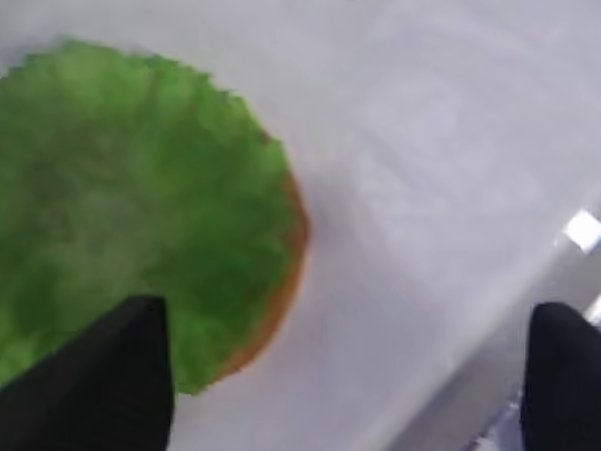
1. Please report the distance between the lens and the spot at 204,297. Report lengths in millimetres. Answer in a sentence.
The depth of the spot at 204,297 is 241 mm.
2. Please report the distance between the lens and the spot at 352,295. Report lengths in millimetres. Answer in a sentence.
The depth of the spot at 352,295 is 251 mm.
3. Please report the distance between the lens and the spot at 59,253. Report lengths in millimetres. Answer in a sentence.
The depth of the spot at 59,253 is 248 mm.
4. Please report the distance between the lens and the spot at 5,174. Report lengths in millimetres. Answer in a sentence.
The depth of the spot at 5,174 is 250 mm.
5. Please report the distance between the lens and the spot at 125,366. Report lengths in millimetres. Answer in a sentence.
The depth of the spot at 125,366 is 102 mm.
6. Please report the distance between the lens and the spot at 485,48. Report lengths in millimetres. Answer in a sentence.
The depth of the spot at 485,48 is 243 mm.
